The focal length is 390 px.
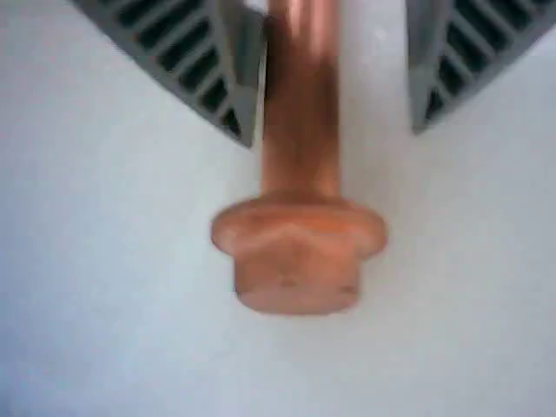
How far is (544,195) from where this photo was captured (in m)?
0.135

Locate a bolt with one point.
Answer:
(298, 248)
